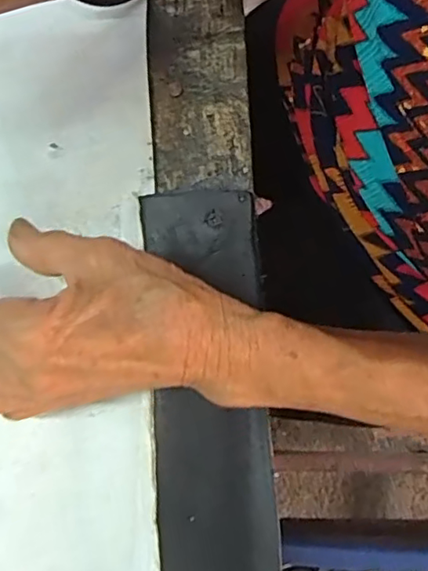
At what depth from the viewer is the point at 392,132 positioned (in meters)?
0.278

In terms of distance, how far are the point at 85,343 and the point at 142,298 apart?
0.026 metres

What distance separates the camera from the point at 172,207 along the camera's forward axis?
0.933 ft

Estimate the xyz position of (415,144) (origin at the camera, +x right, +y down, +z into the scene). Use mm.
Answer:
(97, -69, 267)

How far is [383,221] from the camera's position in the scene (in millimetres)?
326

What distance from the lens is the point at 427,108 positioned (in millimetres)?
246

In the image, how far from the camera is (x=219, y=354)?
228 millimetres

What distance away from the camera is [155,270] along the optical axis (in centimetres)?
23.2

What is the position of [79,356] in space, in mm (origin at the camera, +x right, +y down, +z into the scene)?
(-49, 24, 217)

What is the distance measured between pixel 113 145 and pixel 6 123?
0.059m

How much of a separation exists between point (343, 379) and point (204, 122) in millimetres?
154

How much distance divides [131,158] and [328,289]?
32.4 centimetres

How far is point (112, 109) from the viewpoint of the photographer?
29.6 centimetres

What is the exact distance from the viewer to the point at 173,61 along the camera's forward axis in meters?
0.307

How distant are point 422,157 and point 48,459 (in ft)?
0.744

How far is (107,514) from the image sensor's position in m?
0.271

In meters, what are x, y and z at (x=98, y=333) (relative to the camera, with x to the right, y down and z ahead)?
(-0.043, 0.016, 0.217)
